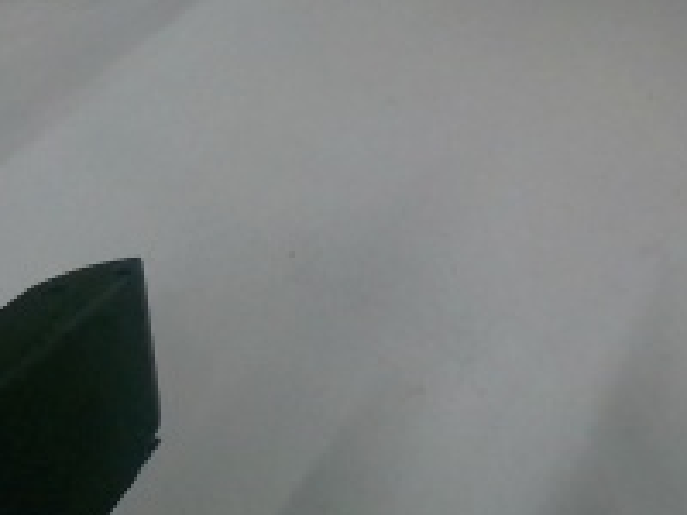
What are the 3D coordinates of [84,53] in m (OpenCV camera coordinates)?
(-0.064, -0.051, 0.194)

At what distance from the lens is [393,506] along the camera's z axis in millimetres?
129

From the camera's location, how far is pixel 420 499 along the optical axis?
13.0 cm

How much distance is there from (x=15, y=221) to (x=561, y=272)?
114 mm

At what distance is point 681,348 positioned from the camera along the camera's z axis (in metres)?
0.147

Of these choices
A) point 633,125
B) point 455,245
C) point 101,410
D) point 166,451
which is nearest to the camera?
point 101,410

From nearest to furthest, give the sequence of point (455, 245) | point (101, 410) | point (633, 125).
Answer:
point (101, 410) → point (455, 245) → point (633, 125)

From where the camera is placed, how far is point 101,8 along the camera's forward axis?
0.204 metres

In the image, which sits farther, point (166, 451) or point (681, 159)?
point (681, 159)

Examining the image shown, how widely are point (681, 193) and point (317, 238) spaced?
3.47 inches

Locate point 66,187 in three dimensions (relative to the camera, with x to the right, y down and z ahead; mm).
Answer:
(-58, -15, 169)

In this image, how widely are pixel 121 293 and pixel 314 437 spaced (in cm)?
6.3

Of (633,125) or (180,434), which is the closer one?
(180,434)

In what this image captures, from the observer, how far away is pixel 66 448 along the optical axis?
7.7 centimetres

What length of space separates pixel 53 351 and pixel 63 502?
0.016m

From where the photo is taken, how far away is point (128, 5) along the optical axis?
0.205 m

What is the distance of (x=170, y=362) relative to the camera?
145 mm

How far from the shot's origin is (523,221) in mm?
165

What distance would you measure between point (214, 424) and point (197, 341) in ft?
0.057

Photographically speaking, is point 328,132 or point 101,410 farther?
point 328,132

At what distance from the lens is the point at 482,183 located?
0.564 ft

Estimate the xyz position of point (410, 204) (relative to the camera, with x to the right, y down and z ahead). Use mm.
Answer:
(16, -12, 168)

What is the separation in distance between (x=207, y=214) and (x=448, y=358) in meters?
0.060
